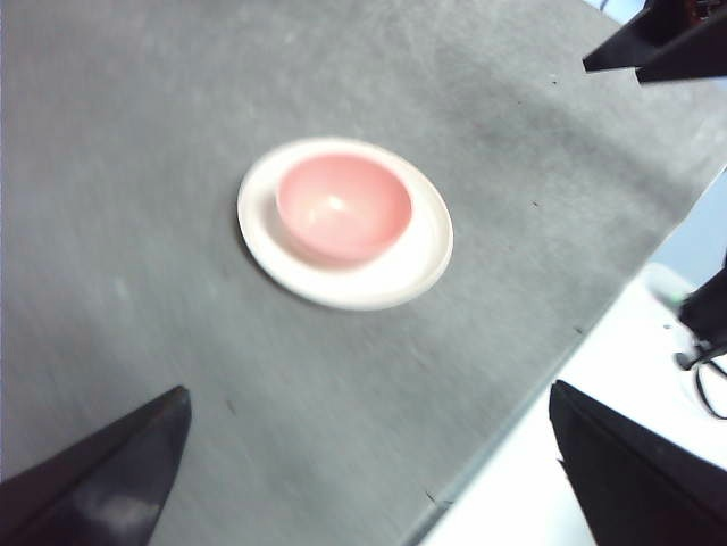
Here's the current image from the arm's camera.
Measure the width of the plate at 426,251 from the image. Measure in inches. 8 in
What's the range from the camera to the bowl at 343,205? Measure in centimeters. 51 cm
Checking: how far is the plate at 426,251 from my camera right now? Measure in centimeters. 50 cm
